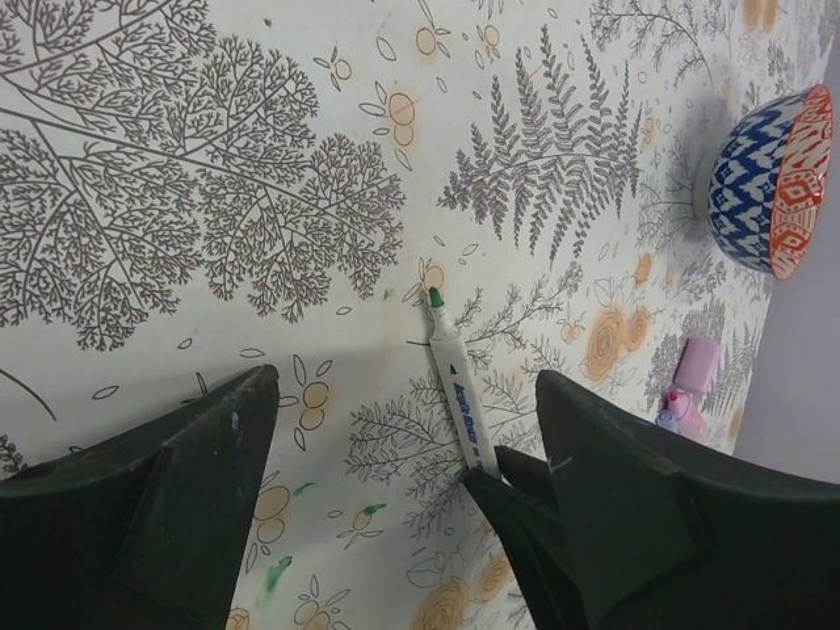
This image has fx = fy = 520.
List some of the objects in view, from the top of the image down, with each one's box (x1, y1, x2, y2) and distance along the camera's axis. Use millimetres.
- blue patterned bowl: [694, 84, 832, 280]; 284 mm
- pink eraser: [675, 337, 721, 394]; 382 mm
- small pink bottle: [667, 391, 706, 444]; 397 mm

